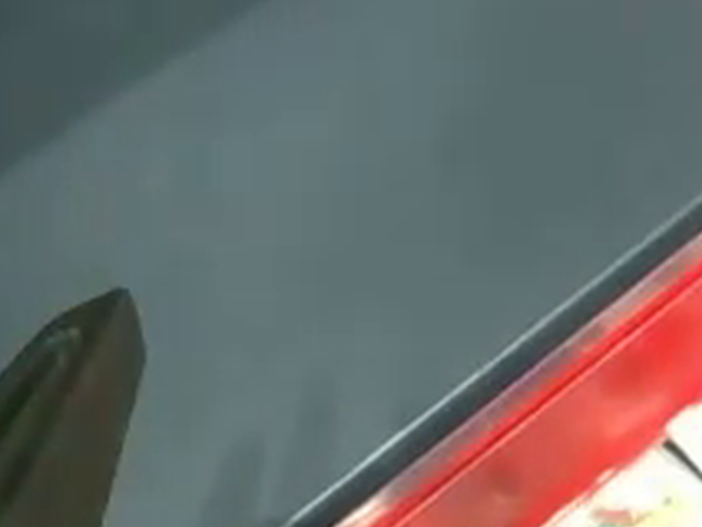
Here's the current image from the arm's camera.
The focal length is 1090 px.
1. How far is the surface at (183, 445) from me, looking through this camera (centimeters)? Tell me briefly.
Estimated at 25.4 centimeters.
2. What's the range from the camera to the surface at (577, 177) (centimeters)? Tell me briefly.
Roughly 27.3 centimeters.
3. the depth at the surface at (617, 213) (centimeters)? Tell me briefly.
Approximately 26.5 centimeters.
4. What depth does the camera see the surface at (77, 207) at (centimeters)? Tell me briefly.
30.2 centimeters from the camera.
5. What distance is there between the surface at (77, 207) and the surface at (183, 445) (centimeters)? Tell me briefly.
approx 8.1 centimeters
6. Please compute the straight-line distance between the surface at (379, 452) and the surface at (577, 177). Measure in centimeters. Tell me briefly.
Around 8.8 centimeters, point to point.
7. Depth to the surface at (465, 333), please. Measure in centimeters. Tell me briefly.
Close to 25.4 centimeters.
